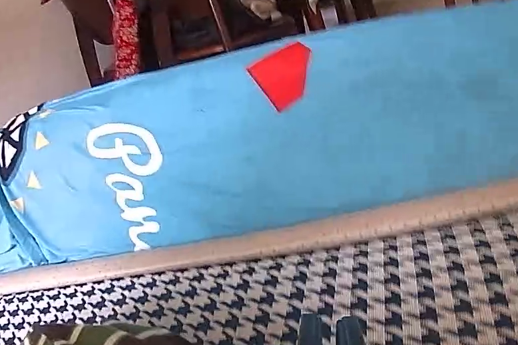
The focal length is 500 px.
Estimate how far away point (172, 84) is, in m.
0.459
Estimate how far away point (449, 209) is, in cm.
42.5
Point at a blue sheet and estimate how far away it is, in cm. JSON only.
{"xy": [422, 104], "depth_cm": 43.0}
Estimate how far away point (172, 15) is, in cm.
148.6
